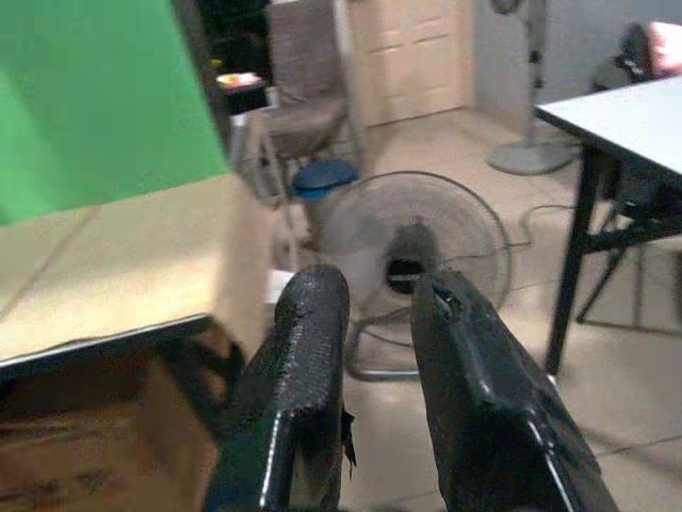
For my depth test, please say which of the spot at (388, 232) and the spot at (167, 189) is the farther object. Tell me briefly.

the spot at (388, 232)

Tell me the distance from the viewpoint to the spot at (249, 100). Report lengths in cm. Tell me briefly.

The camera is 97.1 centimetres from the spot at (249, 100).

So how far away from us is the spot at (301, 336) in this picture? Report lengths in cm. Tell me briefly.

7.0 centimetres, roughly.

depth check: the spot at (210, 157) vs the spot at (614, 266), which is farther
Tell me briefly.

Looks like the spot at (614, 266).

Depth to the spot at (35, 265), please. Report lengths in cm. Tell me briefly.

It's about 53.1 centimetres away.

Compute the norm of the vector from the spot at (35, 265) to the spot at (210, 157). Report lengths in cm. Tell me briefly.

My estimate is 26.0 centimetres.

Now find how far the spot at (614, 266) is from the spot at (167, 189). Report lengths in cm. Tell me briefly.

About 103.2 centimetres apart.

